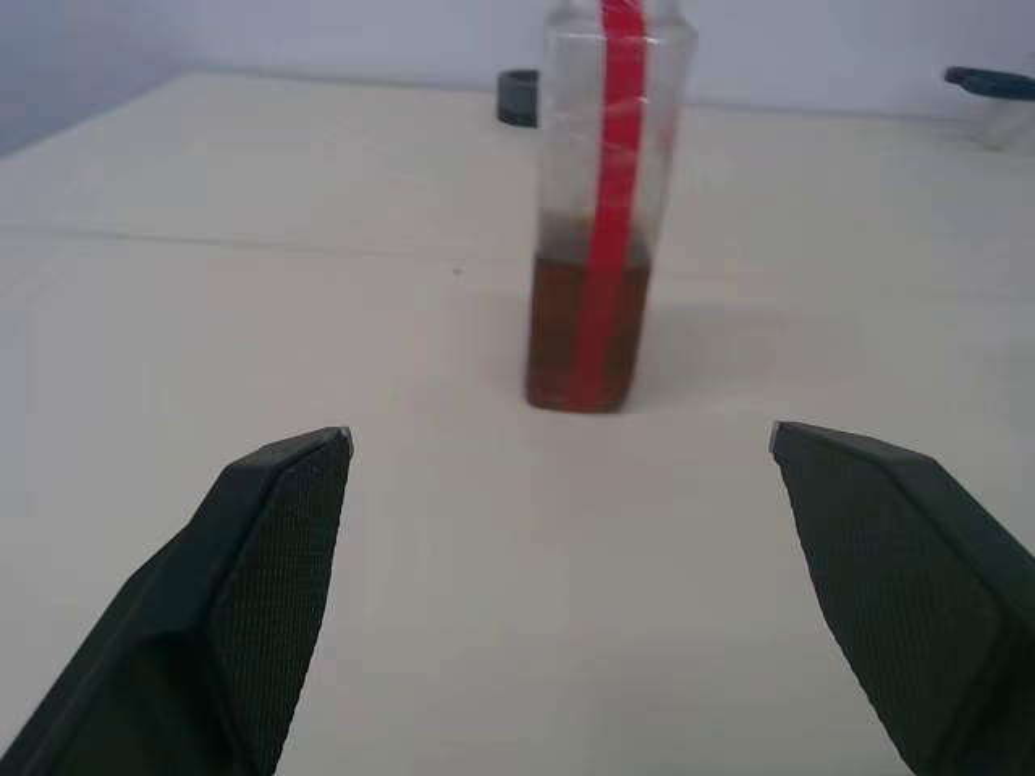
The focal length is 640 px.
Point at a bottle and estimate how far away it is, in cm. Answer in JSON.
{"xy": [620, 55], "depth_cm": 17.3}
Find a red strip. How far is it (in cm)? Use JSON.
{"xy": [616, 241], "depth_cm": 20.5}
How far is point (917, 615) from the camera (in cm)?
6.9
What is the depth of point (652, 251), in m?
0.211
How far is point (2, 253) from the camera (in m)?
0.329
